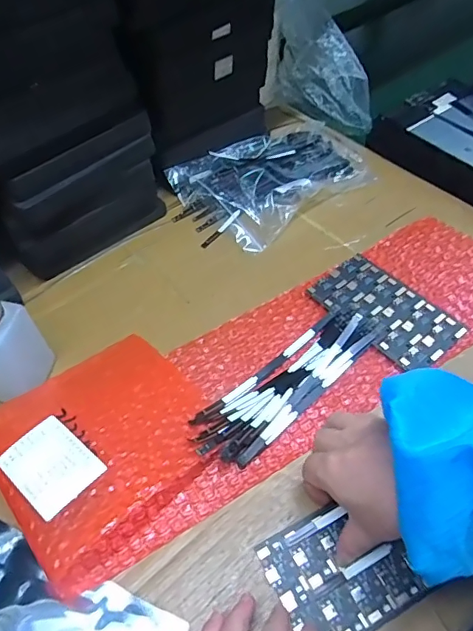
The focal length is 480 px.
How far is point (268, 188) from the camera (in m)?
0.558
